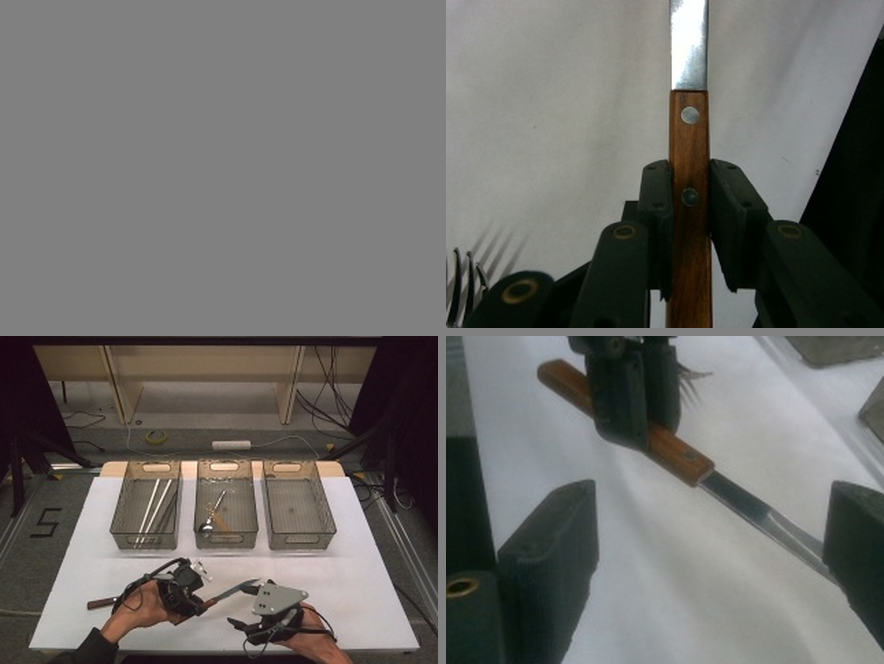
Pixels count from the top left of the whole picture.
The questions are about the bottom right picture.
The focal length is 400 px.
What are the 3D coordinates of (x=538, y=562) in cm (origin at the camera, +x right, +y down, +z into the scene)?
(-2.1, 1.0, 6.7)

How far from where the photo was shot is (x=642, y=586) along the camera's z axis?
187 mm

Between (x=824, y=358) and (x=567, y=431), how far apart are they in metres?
0.202

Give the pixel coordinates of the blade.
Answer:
(750,508)

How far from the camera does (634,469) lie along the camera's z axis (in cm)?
22.4

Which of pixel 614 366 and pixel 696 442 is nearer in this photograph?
pixel 614 366

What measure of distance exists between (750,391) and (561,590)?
235mm

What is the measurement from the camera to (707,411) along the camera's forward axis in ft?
0.848

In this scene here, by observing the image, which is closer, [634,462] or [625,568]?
[625,568]

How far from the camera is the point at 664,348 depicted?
0.159 m

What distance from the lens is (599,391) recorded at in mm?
157

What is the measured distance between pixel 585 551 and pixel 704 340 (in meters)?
0.256

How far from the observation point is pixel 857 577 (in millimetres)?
89

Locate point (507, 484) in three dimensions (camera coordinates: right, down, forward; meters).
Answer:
(-0.082, -0.008, 0.208)

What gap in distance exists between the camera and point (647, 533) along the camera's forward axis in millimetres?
202

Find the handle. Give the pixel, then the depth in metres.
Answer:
[676,455], 0.164 metres

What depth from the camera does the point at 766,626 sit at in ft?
0.602

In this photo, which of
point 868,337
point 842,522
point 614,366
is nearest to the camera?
point 842,522
